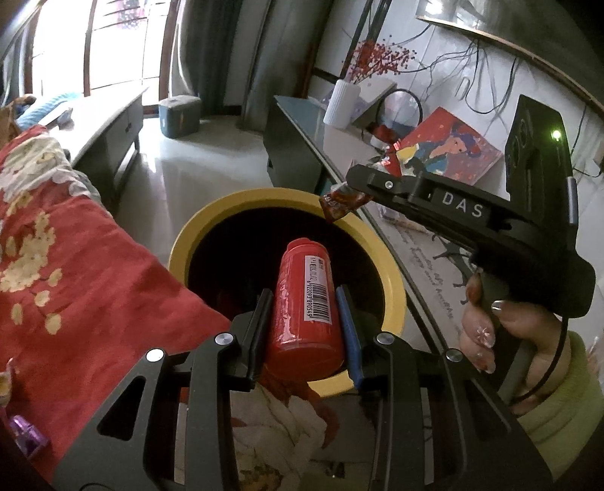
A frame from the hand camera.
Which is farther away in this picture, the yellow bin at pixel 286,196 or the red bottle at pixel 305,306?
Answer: The yellow bin.
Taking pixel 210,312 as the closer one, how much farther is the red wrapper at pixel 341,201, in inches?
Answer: Around 2.4 inches.
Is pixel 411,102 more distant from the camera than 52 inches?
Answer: No.
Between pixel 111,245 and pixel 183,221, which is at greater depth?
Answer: Pixel 183,221.
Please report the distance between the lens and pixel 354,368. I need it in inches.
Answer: Around 2.8 inches.
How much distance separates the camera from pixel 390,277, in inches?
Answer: Around 10.9 inches.
